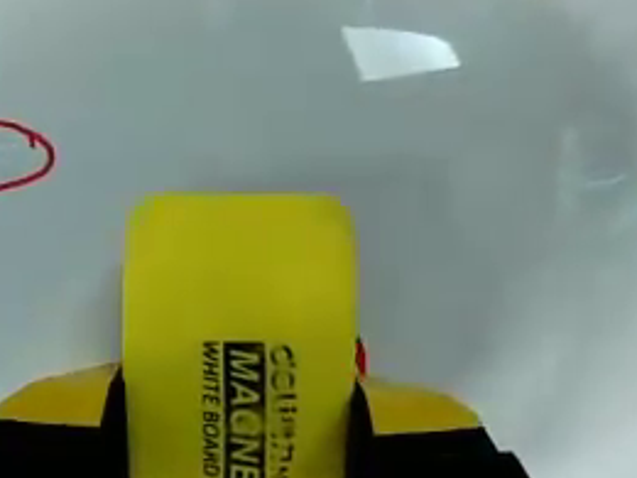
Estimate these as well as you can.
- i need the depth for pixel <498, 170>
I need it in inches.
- About 6.4 in.
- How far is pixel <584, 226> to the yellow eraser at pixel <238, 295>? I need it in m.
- Just about 0.131 m.
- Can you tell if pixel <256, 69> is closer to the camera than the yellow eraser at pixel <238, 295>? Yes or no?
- no
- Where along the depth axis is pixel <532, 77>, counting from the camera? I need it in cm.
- The camera is 17.7 cm from pixel <532, 77>.
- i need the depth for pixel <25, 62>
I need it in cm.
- The camera is 12.9 cm from pixel <25, 62>.
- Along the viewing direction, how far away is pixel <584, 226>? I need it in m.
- It's roughly 0.168 m from the lens.
